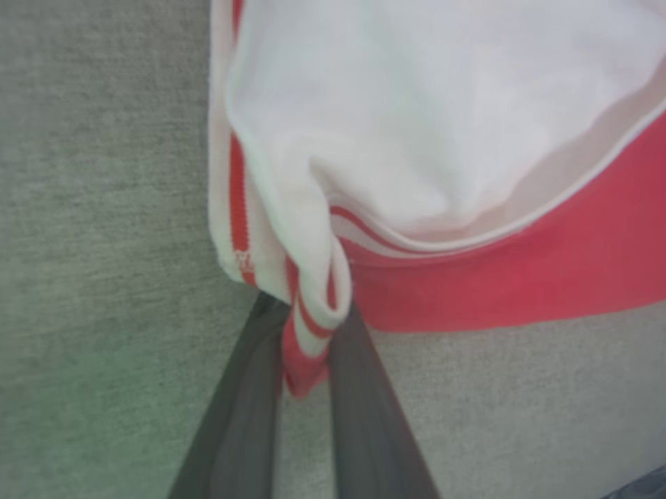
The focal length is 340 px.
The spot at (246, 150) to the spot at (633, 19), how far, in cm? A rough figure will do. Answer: 13 cm
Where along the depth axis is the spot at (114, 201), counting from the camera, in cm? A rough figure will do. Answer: 8 cm
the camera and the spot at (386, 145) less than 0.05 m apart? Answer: No
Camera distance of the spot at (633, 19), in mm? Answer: 101 mm
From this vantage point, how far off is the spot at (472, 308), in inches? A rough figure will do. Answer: 4 in
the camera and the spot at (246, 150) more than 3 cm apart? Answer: Yes
